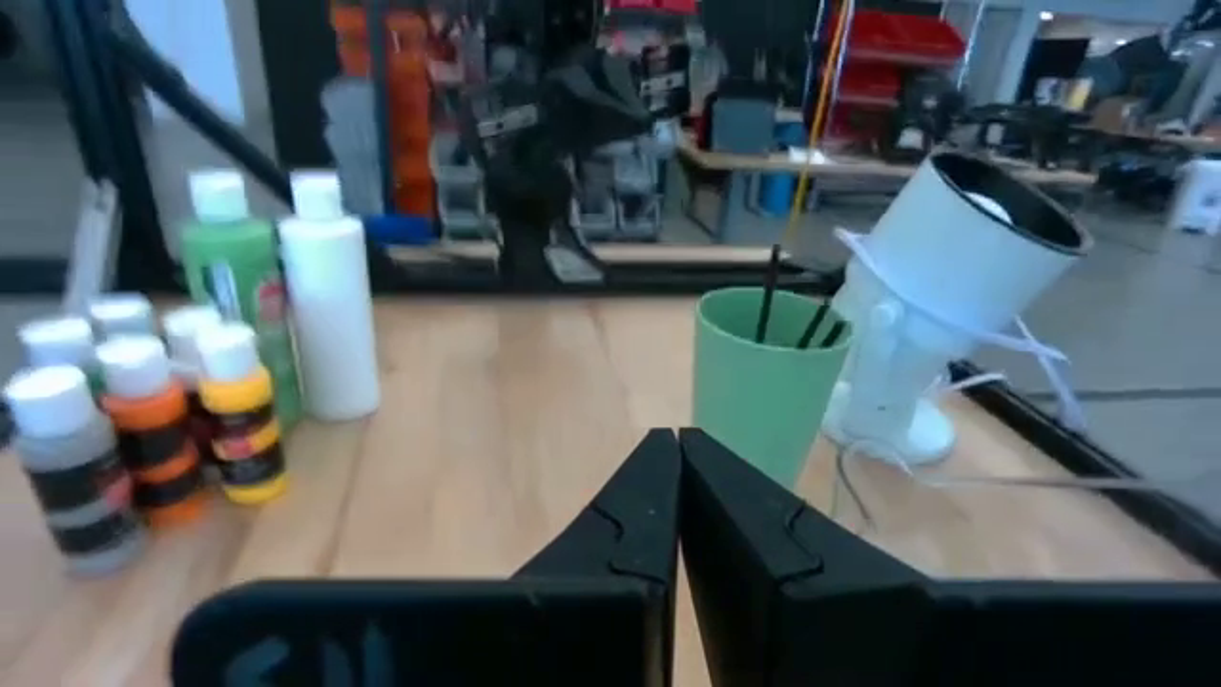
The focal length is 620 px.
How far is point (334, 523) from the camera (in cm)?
34.4
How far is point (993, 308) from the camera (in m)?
0.373
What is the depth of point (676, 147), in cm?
214.1
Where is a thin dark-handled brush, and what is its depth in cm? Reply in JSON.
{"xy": [760, 325], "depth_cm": 36.9}
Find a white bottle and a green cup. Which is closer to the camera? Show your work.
White bottle: at (319, 231), depth: about 37.4 cm
Green cup: at (765, 382), depth: about 31.4 cm
Depths: 31.4 < 37.4
Closer to the camera: green cup
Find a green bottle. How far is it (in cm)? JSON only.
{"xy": [231, 256], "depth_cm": 35.6}
